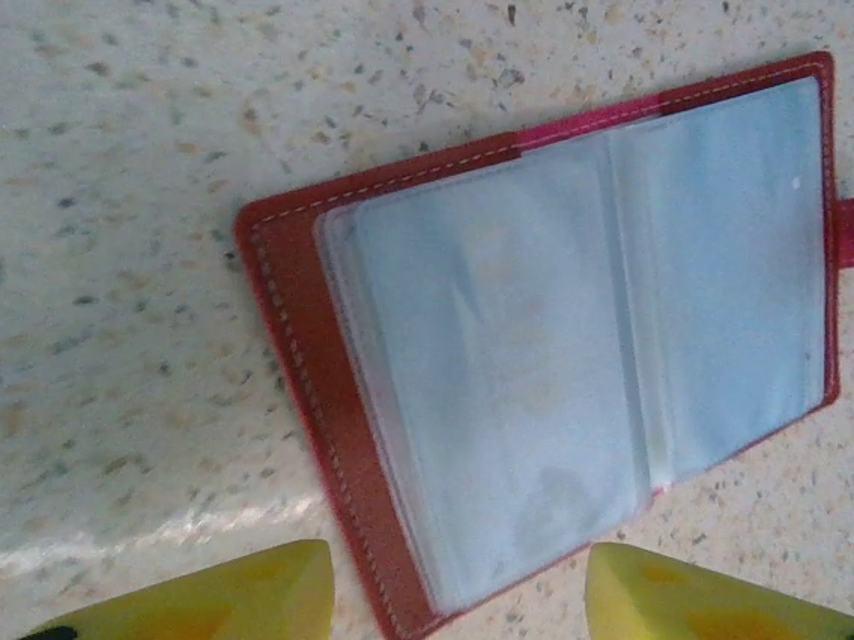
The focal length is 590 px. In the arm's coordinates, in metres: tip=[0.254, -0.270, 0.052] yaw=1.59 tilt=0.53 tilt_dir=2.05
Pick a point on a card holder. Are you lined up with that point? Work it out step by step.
Card holder: at (415, 379)
Going straight down, the gripper lands at: (385, 487)
Error right in the picture: about 0.006 m
Error up in the picture: about 0.024 m
Picture right, in the arm's axes = (cos(yaw), sin(yaw)) = (cos(1.59), sin(1.59)) = (-0.019, 1.000)
Picture up, in the arm's axes = (-sin(yaw), cos(yaw)) = (-1.000, -0.019)
Move = error right * picture right + error up * picture up = 0.006 * (-0.019, 1.000) + 0.024 * (-1.000, -0.019) = (-0.024, 0.006) m
New position = tip + move = (0.254, -0.270) + (-0.024, 0.006) = (0.230, -0.264) m
Distance to move = sqrt((-0.024)^2 + 0.006^2) = 0.025 m
Lined up (within 0.02 m)? 0.025 >= 0.02, so no
